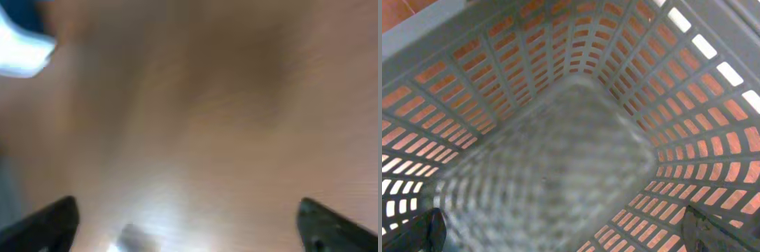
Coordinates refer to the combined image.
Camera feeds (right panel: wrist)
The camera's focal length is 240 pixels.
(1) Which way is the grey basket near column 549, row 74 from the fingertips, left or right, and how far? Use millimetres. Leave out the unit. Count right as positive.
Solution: -26
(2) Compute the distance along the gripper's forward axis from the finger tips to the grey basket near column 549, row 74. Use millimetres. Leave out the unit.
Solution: 310
